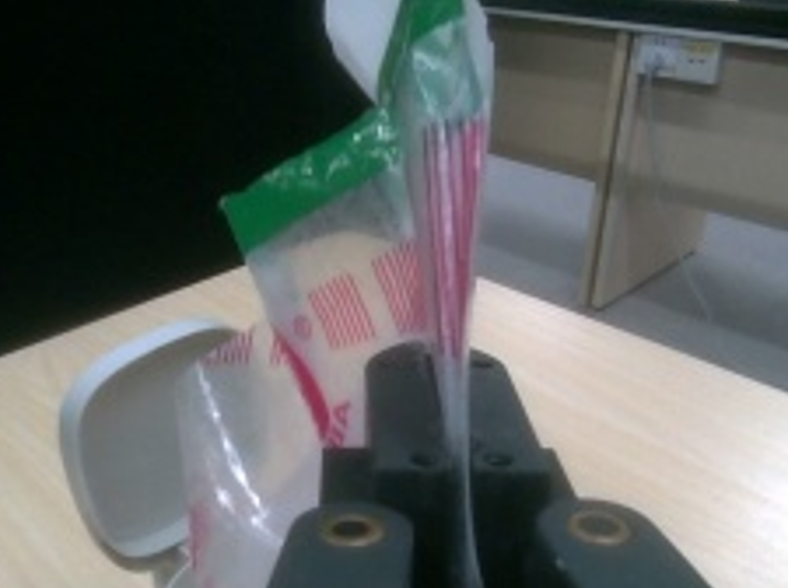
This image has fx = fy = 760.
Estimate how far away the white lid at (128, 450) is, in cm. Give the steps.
Real size ≈ 7.3 cm
Endpoints: (107, 545), (156, 330)
Size in pixels = √((156 - 107)² + (545 - 330)²) = 221 px
Distance = focal length · real size / size in pixels = 760 · 7.3 / 221 = 25.1 cm
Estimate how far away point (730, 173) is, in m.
1.633
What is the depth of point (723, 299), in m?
2.053
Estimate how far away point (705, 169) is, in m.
1.669
